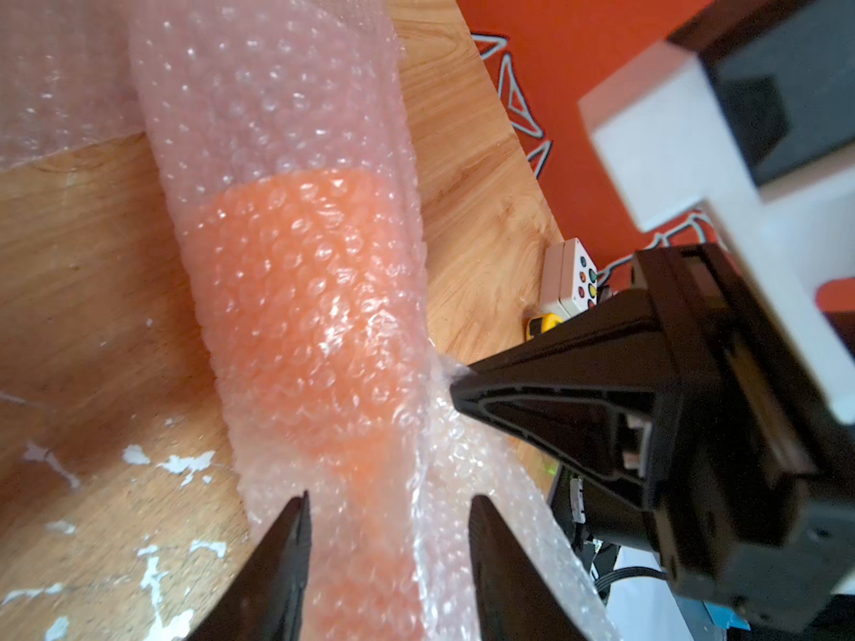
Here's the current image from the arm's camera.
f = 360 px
Which horizontal and vertical shift centers the end effector on the orange goblet located at [304, 311]? A rough figure will do.
3cm to the left / 3cm up
depth from camera for the orange goblet located at [304, 311]
A rough figure will do.
Around 13cm
